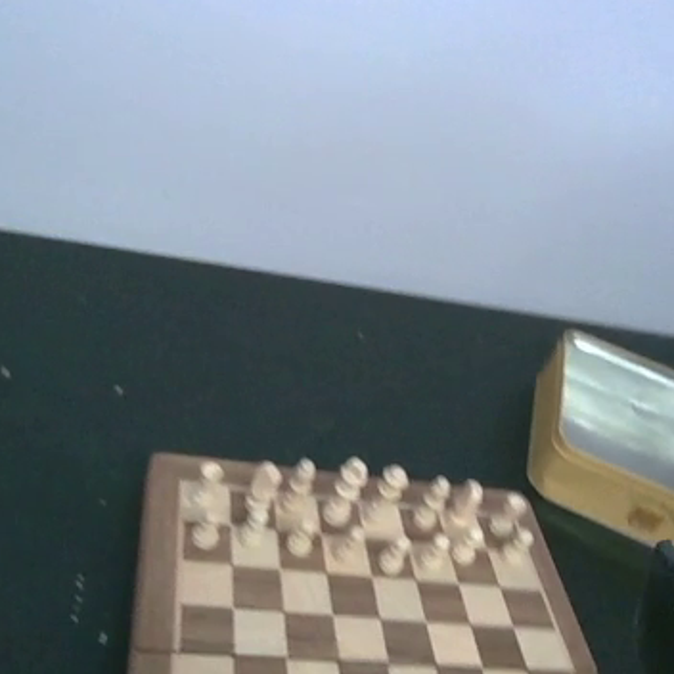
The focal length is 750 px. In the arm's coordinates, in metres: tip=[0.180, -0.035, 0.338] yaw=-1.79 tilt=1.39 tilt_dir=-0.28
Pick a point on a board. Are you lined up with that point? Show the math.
Board: at (336, 669)
Where the gripper would land if it went straight down: below the image
Gap right in the image ≈ 0.109 m
Gap up in the image ≈ 0.170 m
Image right, in the arm's axes = (cos(yaw), sin(yaw)) = (cos(-1.79), sin(-1.79)) = (-0.217, -0.976)
Image up, in the arm's axes = (-sin(yaw), cos(yaw)) = (0.976, -0.217)
Move = gap right · image right + gap up · image up = 0.109 · (-0.217, -0.976) + 0.170 · (0.976, -0.217) = (0.142, -0.143) m
Goal = tip + move = (0.180, -0.035) + (0.142, -0.143) = (0.322, -0.178) m
Length of the move = √(0.142² + (-0.143)²) = 0.202 m
Lined up (within 0.02 m)? 0.202 ≥ 0.02, so no
